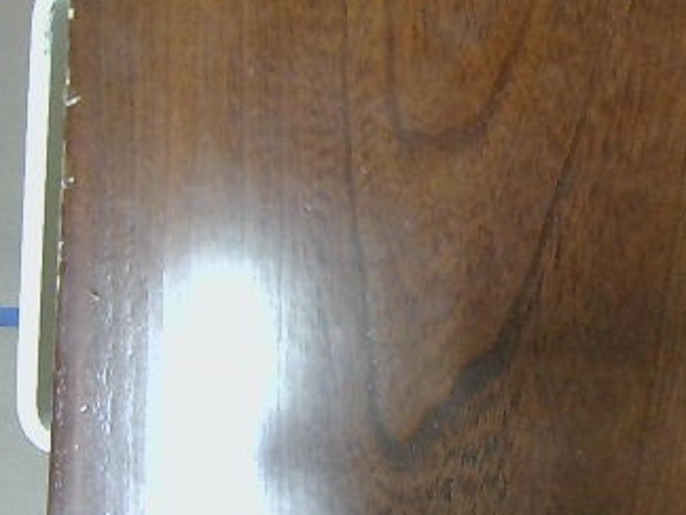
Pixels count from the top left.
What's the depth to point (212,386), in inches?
11.3in.

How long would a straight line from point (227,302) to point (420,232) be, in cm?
5.8cm.

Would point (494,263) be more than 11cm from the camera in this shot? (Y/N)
Y.

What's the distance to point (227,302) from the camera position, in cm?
28.6cm.

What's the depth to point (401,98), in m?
0.276m.

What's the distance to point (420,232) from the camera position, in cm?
27.8cm.

